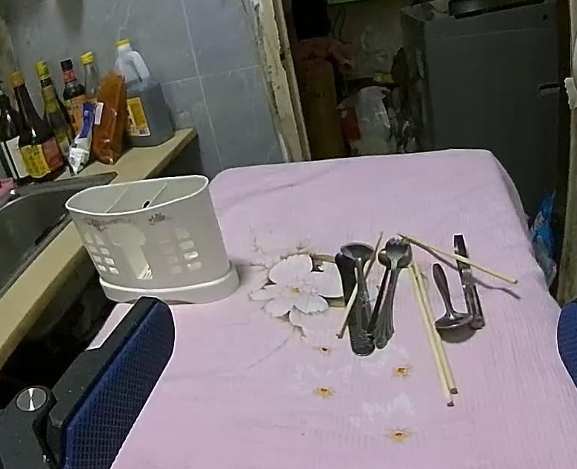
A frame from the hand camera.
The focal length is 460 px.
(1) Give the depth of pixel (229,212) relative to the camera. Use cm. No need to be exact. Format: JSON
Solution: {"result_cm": 65}
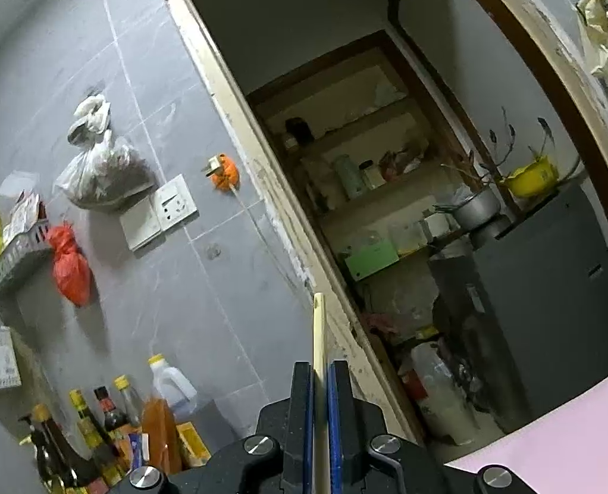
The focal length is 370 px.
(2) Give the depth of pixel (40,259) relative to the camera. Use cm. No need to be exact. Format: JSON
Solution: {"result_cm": 71}
